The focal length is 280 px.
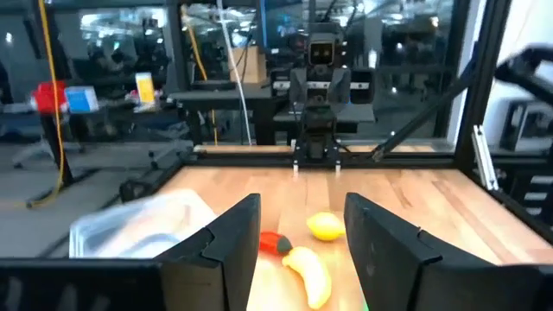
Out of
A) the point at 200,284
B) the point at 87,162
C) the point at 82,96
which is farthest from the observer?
the point at 87,162

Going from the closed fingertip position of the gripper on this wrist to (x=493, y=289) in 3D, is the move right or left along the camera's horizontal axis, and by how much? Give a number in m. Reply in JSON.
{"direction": "right", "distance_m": 0.022}

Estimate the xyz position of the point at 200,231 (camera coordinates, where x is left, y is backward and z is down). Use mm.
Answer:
(21, -73, 19)

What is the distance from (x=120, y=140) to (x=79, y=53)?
1073mm

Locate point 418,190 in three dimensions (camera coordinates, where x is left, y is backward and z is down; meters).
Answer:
(-0.299, -0.598, 0.069)

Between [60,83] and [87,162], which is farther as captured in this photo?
[87,162]

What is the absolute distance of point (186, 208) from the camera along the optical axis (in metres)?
0.458

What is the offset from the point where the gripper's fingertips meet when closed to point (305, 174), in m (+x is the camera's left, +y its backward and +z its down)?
(-0.055, -0.589, 0.020)

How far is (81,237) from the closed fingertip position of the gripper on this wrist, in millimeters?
388

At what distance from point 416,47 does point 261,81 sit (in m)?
2.436

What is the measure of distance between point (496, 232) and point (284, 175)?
1.394 feet

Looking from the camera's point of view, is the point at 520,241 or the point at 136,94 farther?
the point at 136,94

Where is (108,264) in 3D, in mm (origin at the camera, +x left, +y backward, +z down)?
(22, -35, 14)

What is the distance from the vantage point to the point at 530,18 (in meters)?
1.916

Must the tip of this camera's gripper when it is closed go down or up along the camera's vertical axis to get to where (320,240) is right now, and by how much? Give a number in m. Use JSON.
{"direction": "down", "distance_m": 0.115}

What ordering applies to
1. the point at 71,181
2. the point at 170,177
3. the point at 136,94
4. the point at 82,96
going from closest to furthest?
the point at 170,177 → the point at 82,96 → the point at 136,94 → the point at 71,181

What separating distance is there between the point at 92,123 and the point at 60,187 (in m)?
1.179

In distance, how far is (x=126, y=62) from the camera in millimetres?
3200

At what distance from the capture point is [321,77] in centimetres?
50.6

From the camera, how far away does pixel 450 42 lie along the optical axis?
289.0cm

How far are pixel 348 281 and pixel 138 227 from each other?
35.4cm

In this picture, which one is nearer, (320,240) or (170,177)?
(320,240)

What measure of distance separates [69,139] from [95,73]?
37.29 inches

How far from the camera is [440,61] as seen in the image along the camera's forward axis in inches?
116.93

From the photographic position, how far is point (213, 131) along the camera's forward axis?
2.491m

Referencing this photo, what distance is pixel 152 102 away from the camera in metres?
2.032

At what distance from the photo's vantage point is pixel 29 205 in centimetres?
228.9
